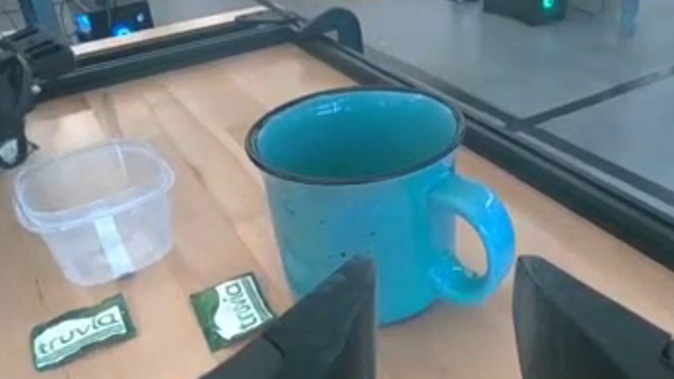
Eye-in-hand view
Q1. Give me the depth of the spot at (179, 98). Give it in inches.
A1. 26.2 inches

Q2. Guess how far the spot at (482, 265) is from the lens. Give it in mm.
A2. 356 millimeters

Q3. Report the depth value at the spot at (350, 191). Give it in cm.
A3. 29.2 centimeters

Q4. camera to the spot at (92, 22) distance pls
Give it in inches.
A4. 106.1 inches

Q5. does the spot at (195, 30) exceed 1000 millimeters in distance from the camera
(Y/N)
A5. N

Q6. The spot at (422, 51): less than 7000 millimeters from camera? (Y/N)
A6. Y

